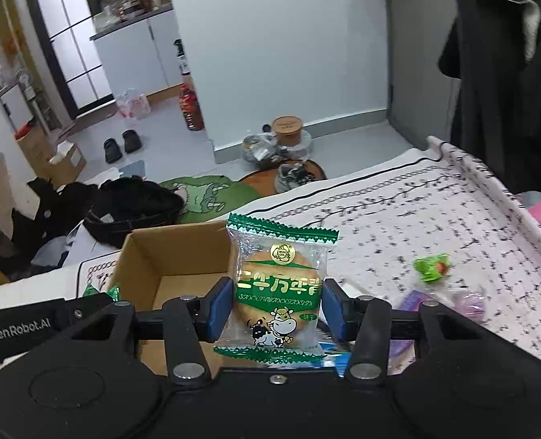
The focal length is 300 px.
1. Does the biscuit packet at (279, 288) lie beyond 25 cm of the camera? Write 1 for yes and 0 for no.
0
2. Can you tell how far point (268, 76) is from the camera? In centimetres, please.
Approximately 122.2 cm.
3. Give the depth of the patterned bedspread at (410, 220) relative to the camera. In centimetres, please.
Approximately 39.6 cm.
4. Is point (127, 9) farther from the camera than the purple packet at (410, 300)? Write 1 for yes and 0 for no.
1
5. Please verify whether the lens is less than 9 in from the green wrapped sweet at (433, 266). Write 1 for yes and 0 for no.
0
